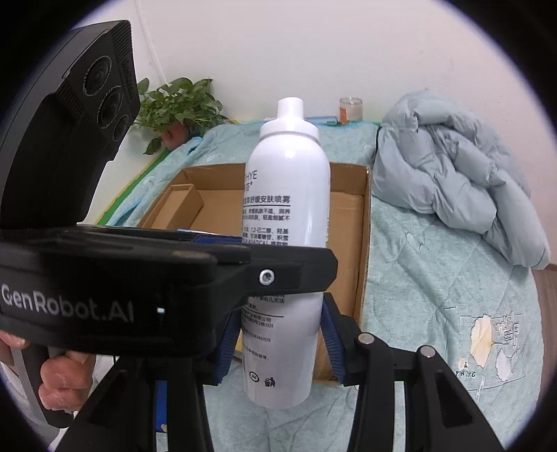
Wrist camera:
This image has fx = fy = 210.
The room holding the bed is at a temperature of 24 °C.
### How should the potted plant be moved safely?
Lift it by its pot and keep it upright so the soil doesn't spill and the leaves aren't damaged.

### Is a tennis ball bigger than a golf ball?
Yes, a tennis ball is bigger than a golf ball.

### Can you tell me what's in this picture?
A black gripper is holding a white spray bottle upright above an open cardboard box on a pale blue-green bedspread, with a leafy plant and a bundled grey puffy item behind it.

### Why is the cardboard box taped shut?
It isn't; the box is open.

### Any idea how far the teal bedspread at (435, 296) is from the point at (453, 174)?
about 230 millimetres

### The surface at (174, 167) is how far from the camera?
about 634 millimetres

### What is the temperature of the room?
24 °C.

